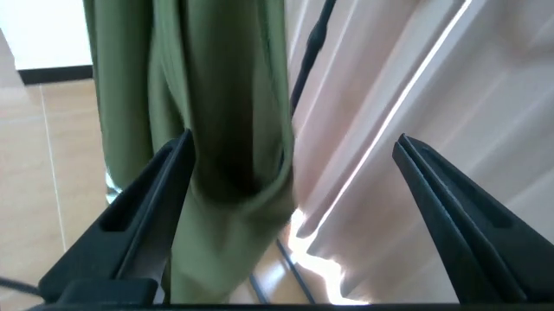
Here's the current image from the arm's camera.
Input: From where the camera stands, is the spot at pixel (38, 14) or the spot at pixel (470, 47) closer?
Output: The spot at pixel (470, 47).
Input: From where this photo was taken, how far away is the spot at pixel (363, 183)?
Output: 0.756 m.
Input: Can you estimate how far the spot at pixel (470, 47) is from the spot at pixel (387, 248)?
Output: 0.546 m.
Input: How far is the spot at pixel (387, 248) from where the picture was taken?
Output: 0.783 m.
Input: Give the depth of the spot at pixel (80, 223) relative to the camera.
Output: 0.988 m.
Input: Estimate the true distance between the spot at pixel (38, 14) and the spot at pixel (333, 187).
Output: 1.503 m.
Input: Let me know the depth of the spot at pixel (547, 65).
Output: 0.400 m.
